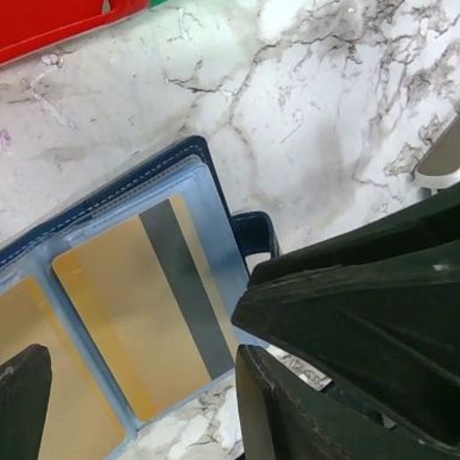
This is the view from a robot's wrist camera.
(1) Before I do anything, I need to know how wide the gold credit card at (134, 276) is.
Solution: Probably around 0.05 meters.
